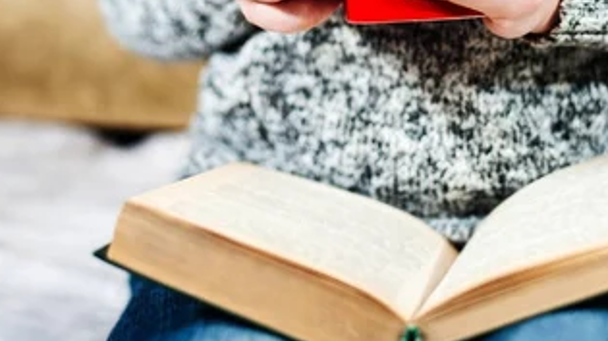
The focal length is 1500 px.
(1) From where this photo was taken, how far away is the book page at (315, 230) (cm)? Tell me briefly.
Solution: 64.4cm or so.
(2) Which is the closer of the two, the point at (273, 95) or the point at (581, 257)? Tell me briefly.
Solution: Pretty sure it's the point at (581, 257).
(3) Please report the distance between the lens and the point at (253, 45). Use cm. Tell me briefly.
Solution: 76.0cm, roughly.
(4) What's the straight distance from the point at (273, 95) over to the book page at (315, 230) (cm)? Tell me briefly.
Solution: Looks like 11.9cm.
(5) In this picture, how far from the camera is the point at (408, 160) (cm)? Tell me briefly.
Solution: Approximately 71.6cm.
